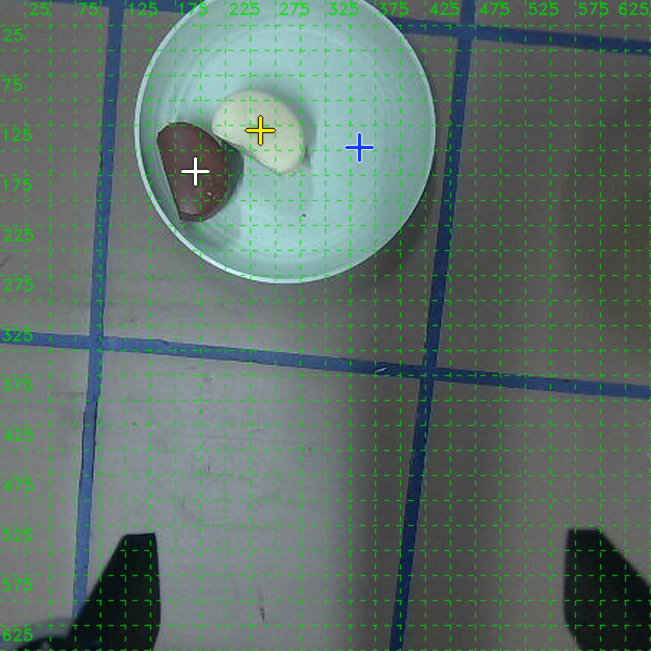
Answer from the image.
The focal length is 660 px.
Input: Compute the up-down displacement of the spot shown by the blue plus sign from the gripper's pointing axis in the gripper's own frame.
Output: 13.7 cm up
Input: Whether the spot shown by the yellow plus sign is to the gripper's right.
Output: no
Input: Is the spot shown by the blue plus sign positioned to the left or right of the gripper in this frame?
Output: right
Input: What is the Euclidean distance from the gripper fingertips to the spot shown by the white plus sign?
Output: 31.7 cm
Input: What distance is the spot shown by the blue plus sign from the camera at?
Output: 46.5 cm
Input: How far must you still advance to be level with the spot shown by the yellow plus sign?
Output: 28.3 cm
